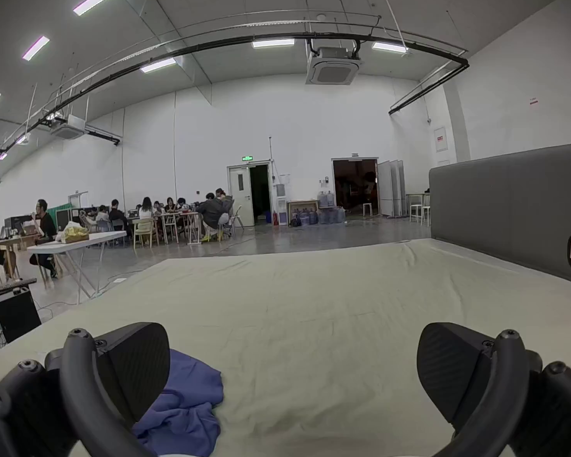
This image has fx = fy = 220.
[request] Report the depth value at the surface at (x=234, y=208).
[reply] approx. 7.22 metres
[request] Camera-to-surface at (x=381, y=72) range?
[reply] approx. 6.27 metres
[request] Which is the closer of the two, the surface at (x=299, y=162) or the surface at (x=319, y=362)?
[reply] the surface at (x=319, y=362)
